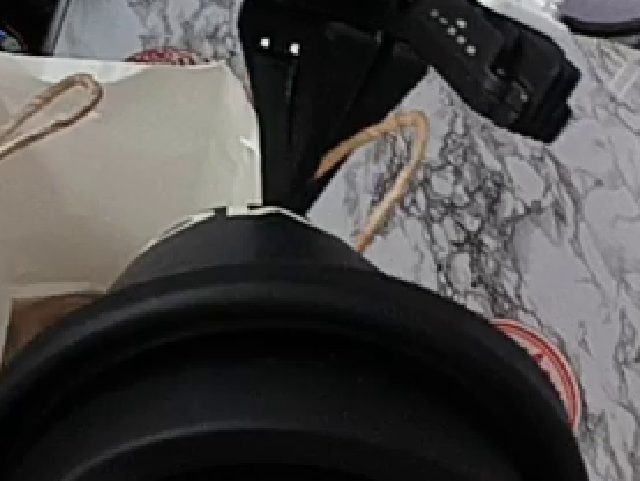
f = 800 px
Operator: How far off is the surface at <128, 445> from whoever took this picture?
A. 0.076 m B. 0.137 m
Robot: A. 0.076 m
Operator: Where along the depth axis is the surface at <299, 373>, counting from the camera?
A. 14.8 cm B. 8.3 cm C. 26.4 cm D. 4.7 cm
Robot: B. 8.3 cm
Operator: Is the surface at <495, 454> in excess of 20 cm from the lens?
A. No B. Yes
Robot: A. No
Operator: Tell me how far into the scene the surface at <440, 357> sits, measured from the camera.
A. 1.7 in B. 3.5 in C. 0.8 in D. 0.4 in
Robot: B. 3.5 in
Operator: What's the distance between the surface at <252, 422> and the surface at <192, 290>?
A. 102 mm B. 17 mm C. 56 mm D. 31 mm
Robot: B. 17 mm
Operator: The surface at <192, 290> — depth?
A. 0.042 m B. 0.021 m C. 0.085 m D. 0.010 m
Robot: C. 0.085 m
